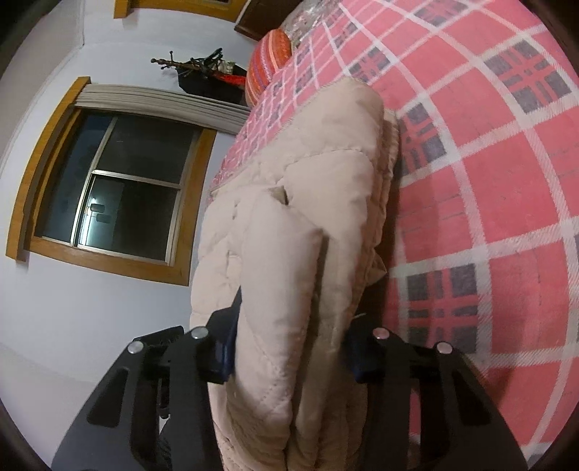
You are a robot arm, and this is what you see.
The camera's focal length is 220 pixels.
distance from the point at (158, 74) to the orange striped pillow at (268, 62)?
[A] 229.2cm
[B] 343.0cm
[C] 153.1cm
C

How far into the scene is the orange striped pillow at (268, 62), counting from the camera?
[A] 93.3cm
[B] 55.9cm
A

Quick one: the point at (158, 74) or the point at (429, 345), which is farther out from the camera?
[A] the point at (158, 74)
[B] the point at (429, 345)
A

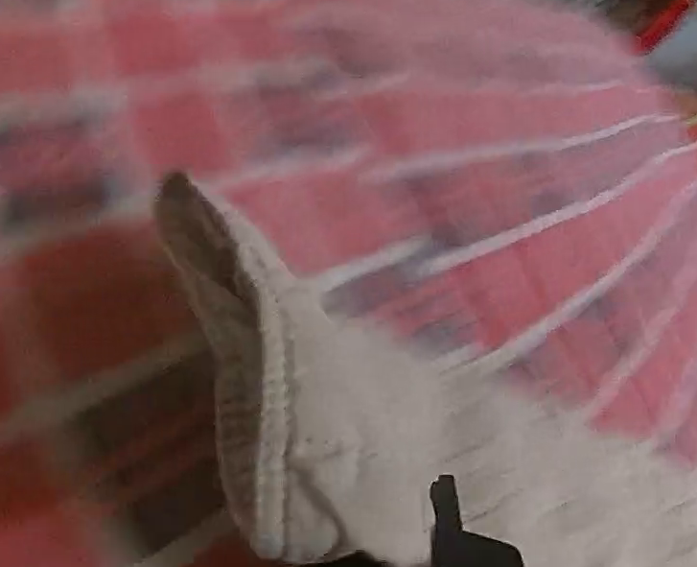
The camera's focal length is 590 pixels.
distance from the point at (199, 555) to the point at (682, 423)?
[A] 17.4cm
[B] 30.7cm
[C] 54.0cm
B

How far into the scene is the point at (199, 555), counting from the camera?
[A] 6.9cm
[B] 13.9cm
B

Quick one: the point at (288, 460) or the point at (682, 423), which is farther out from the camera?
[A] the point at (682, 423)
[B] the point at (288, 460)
A

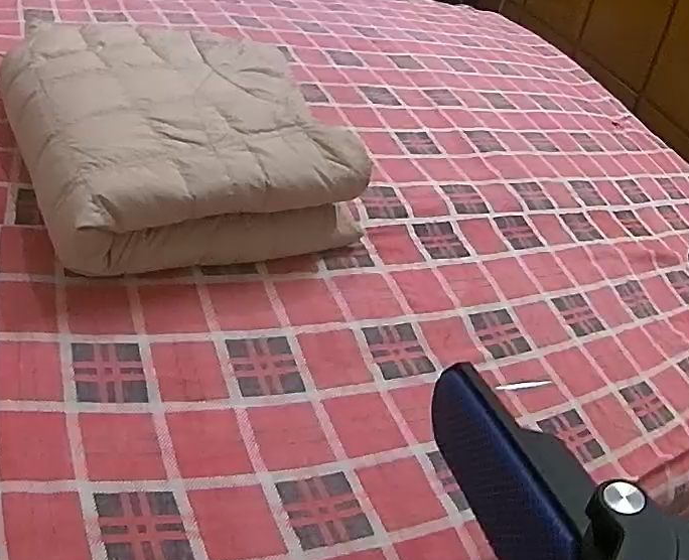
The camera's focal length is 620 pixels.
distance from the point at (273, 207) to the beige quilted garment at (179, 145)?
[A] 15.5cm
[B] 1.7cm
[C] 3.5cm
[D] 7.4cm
D

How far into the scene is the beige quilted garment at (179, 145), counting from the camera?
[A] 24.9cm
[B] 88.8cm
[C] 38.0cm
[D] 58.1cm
C

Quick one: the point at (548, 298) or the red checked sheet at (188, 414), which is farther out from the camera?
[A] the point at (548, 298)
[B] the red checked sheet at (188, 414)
A

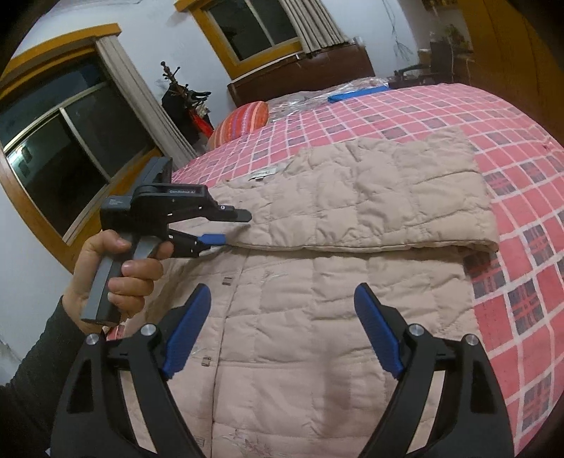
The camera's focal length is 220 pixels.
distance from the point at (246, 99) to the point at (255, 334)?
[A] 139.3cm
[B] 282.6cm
B

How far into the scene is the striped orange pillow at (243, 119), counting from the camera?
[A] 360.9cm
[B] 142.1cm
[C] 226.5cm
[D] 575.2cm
B

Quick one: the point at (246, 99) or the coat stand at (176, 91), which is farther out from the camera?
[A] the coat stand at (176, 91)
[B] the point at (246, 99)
B

